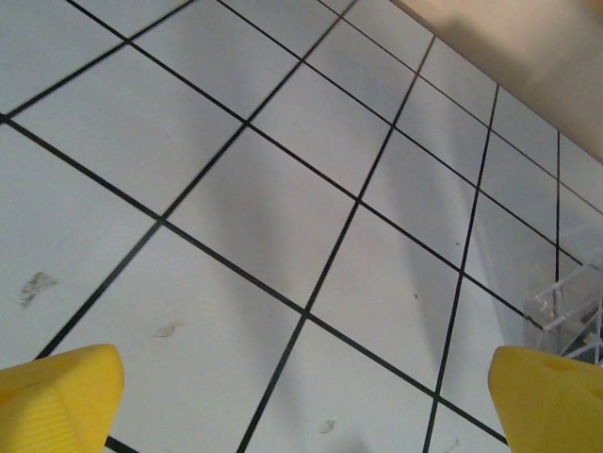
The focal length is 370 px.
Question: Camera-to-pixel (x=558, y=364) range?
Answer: Approx. 7.9 centimetres.

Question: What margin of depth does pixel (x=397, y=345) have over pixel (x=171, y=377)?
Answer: Approx. 5.8 centimetres.

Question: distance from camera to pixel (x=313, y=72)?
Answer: Approx. 32.5 centimetres.

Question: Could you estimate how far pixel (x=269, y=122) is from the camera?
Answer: Approx. 27.8 centimetres.

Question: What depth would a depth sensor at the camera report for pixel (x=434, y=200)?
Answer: Approx. 31.4 centimetres.

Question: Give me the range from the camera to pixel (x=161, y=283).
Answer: Approx. 19.6 centimetres.

